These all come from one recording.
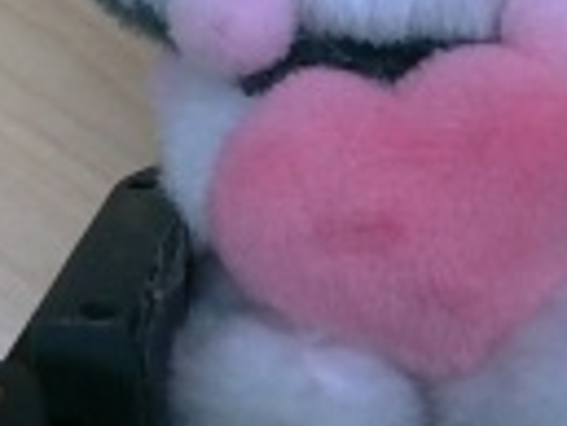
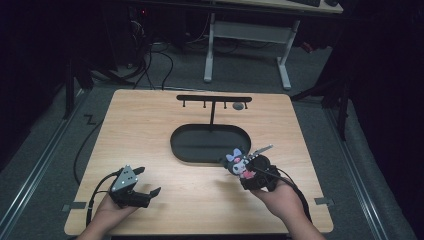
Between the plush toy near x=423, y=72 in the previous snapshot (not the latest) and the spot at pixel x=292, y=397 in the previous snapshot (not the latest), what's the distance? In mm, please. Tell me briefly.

About 24 mm, straight-line.

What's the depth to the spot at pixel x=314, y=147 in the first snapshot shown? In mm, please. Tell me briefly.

63 mm.

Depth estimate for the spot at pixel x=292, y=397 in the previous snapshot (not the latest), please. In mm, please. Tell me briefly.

Estimated at 66 mm.

